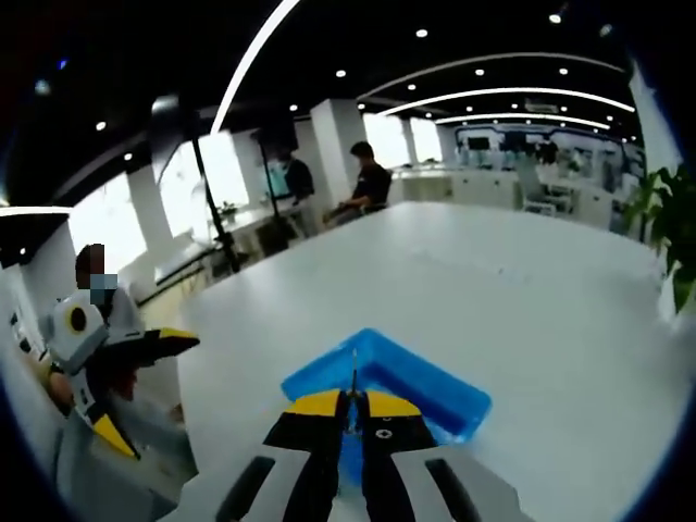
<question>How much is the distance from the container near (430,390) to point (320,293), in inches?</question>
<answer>12.8 in</answer>
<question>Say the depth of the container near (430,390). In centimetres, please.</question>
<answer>20.6 cm</answer>
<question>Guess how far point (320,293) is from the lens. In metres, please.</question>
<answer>0.484 m</answer>
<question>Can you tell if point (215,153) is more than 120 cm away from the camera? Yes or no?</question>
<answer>yes</answer>
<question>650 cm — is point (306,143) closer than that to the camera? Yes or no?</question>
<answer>yes</answer>
